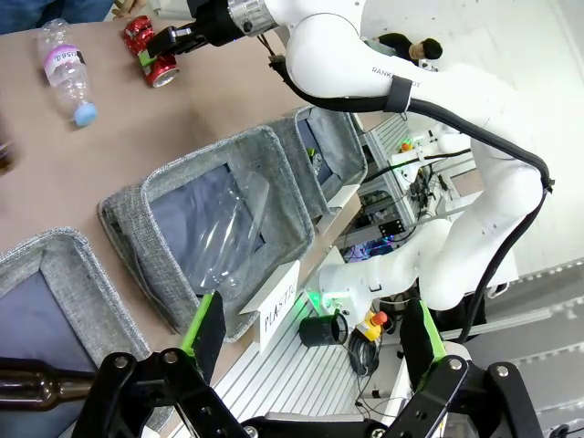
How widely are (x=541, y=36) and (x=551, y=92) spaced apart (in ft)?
1.627

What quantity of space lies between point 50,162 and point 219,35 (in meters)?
0.288

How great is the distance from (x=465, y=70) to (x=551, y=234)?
10.087 feet

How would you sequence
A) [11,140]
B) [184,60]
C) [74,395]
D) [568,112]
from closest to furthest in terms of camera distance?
[74,395] → [11,140] → [184,60] → [568,112]

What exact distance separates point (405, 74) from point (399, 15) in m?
2.889

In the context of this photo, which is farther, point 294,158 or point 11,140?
point 294,158

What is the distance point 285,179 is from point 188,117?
0.668 feet

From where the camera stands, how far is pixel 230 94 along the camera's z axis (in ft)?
2.112

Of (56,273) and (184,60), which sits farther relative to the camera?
(184,60)

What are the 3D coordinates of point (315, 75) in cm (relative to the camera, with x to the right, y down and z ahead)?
(2.6, -16.3, 33.8)

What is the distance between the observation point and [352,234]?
7.249 feet

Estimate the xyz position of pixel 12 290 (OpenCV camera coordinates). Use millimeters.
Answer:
(-303, 72, 261)

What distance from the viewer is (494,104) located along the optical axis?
34.4cm

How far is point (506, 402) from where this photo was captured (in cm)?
7.0

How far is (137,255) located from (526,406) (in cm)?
38.3

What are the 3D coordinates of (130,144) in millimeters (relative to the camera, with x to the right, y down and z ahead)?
(-237, -116, 437)

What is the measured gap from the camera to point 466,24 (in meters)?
2.212

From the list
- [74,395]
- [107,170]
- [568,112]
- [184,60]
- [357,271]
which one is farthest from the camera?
[568,112]

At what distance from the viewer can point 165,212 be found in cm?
45.2

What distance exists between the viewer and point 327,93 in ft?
1.153

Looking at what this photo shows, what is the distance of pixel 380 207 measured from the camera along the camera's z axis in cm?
199.7

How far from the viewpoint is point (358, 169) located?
2.844 ft

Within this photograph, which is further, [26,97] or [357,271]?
[357,271]
